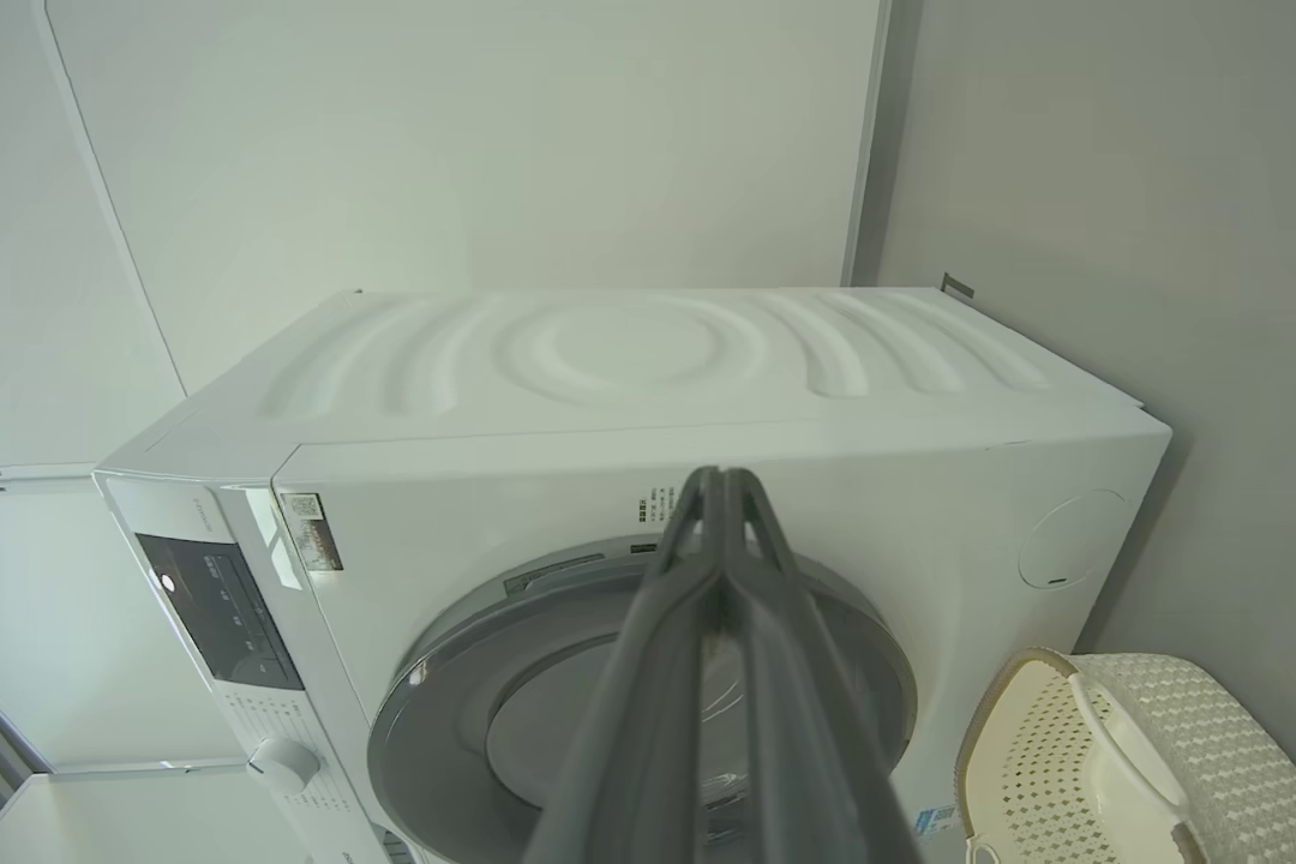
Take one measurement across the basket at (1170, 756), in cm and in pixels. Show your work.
True size ≈ 25.9 cm
Edge pixels: (958, 756), (1288, 756)
Apparent size = 1288 - 958 = 330 px
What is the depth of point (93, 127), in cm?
77.3
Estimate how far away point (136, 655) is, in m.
1.095
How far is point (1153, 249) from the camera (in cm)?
52.3
